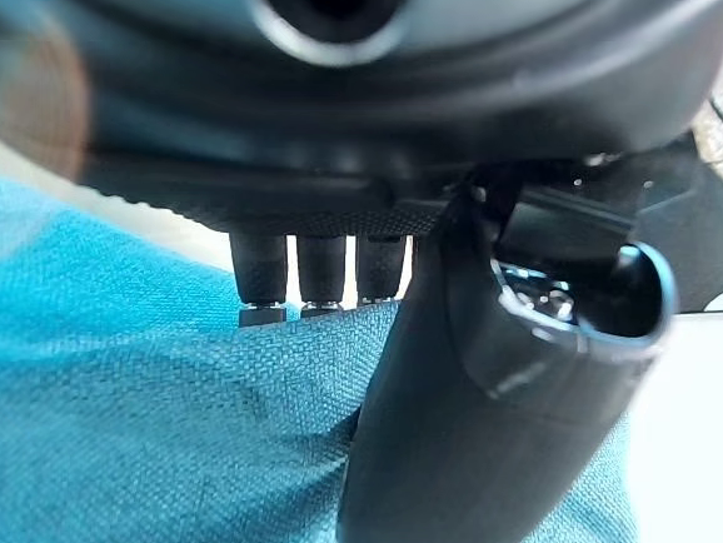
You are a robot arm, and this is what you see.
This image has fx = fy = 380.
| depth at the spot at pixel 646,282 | 2.5 inches. |
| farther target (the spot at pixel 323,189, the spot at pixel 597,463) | The spot at pixel 597,463. |
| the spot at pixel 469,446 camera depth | 2.9 inches. |
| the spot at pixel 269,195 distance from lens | 2.8 inches. |
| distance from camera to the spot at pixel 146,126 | 2.5 inches. |
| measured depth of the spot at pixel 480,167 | 2.5 inches. |
